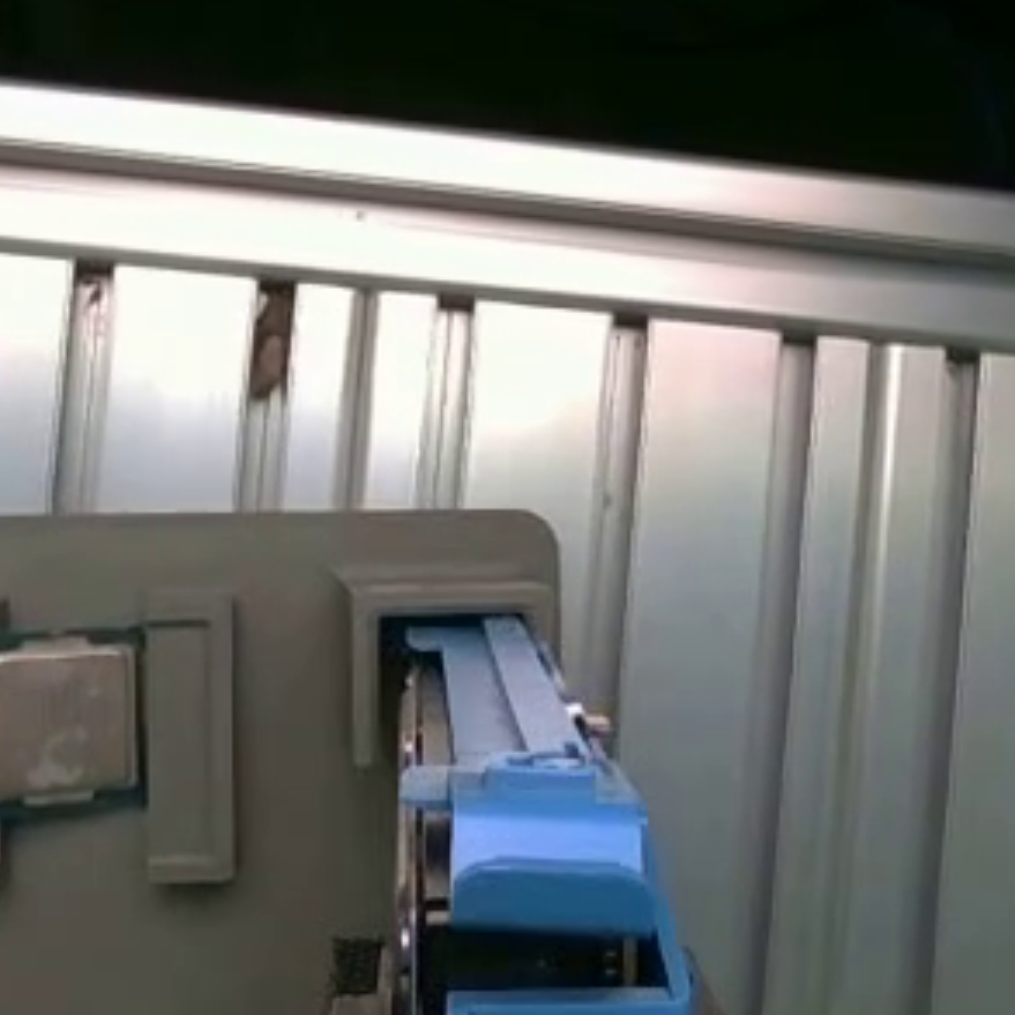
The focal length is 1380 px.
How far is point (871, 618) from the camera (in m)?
0.316
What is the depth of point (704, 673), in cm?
31.1
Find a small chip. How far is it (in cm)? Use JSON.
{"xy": [57, 698], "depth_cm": 27.8}
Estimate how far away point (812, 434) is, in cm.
31.5
